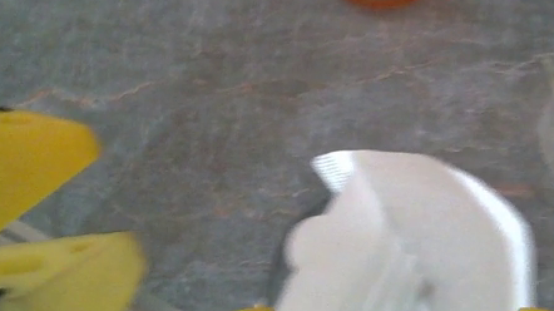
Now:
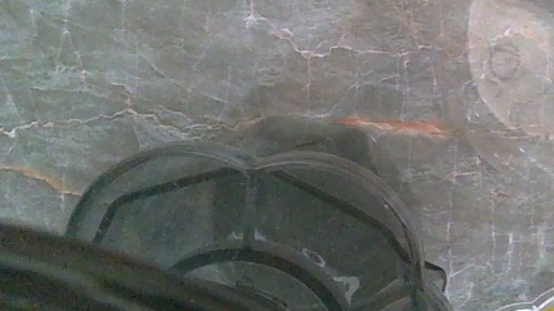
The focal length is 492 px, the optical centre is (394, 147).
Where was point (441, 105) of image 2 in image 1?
[527, 177]
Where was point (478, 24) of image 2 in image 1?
[546, 131]
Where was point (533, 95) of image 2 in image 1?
out of view
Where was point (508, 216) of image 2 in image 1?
out of view
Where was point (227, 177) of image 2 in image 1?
moved
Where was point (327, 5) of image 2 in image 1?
[460, 124]
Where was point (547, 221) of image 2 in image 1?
out of view
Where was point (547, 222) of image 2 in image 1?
out of view
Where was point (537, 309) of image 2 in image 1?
out of view
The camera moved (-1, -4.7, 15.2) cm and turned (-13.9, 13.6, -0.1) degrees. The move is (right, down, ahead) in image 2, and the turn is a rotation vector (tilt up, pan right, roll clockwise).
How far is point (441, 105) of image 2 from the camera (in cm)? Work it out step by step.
Match in image 1: (527, 177)
Lens distortion: small
Corrected for the turn = (527, 177) rotated by (13.9, -13.6, 0.1) degrees = (408, 57)
Shift in y = 57 − 105 = -48 px
Pixels from centre = 57 − 147 = -90 px
Depth = (focal length × move down − pixels from centre × move ahead) ÷ shift = (492 × (-4.7) − (-90) × 15.2) ÷ (-48) = (-2312.4 − (-1368)) ÷ (-48) = -944.4 ÷ (-48) = 19.7 cm
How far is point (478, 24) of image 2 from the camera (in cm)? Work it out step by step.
Match in image 1: (546, 131)
Lens distortion: small
Corrected for the turn = (546, 131) rotated by (13.9, -13.6, 0.1) degrees = (428, 11)
Shift in x = 428 − 478 = -50 px
Pixels from centre = 428 − 394 = 34 px
Depth = (focal length × move right − pixels from centre × move ahead) ÷ shift = (492 × (-1) − 34 × 15.2) ÷ (-50) = (-492 − 516.8) ÷ (-50) = -1008.8 ÷ (-50) = 20.2 cm
